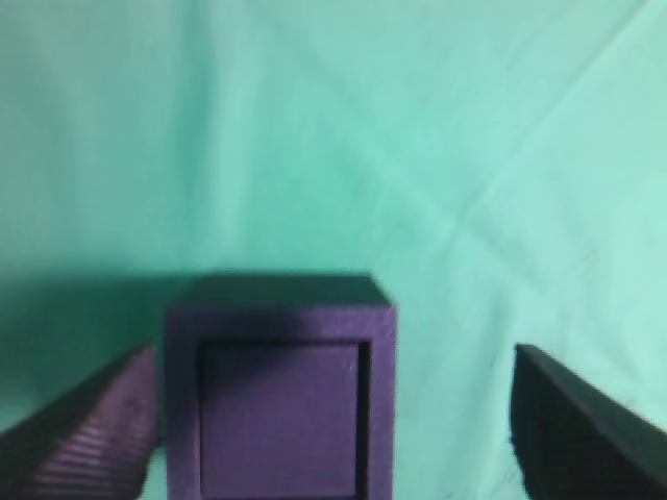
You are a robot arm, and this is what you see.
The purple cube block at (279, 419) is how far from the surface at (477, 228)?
13.7 cm

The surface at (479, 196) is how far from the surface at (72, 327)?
20.9 cm

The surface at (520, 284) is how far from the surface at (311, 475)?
14.2 cm

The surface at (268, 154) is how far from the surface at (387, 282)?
8.6 cm

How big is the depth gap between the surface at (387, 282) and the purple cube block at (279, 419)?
7.7 cm

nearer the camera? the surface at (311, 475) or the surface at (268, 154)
The surface at (311, 475)

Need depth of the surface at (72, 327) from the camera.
25.0 cm

